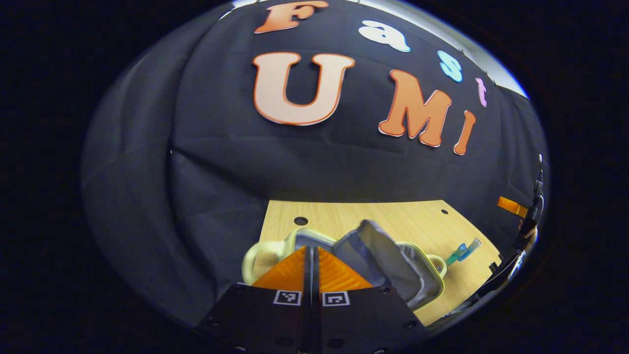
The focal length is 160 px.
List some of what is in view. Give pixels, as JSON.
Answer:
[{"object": "skin care tube", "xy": [462, 250]}, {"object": "wooden worktop", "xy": [393, 216]}, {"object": "suitcase", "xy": [393, 265]}]

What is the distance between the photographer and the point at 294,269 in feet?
0.345

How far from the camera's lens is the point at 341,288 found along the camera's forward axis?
0.265ft
